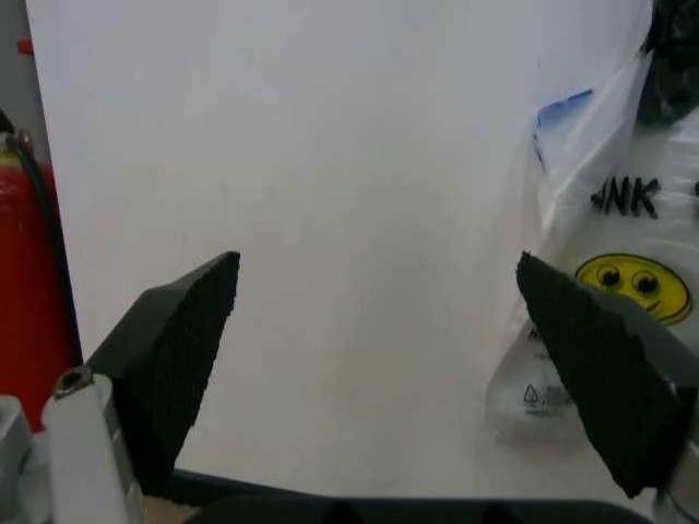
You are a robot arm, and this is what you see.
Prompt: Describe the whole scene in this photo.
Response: Two dark, textured gripper fingers reach in from the left and right over a plain white surface. A printed plastic bag lies on the right, and part of a red cylinder with a black hose shows at the left edge.

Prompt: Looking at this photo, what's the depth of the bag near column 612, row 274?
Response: around 42.6 cm

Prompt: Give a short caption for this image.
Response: Robot gripper beside a plastic bag

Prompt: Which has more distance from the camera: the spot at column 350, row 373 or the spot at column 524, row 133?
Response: the spot at column 350, row 373

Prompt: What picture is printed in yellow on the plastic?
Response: A smiley face

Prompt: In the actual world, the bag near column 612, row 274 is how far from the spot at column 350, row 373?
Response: around 34.5 cm

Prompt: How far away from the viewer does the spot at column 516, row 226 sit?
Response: around 44.3 cm

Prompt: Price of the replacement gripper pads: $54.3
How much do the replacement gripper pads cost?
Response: $54.3

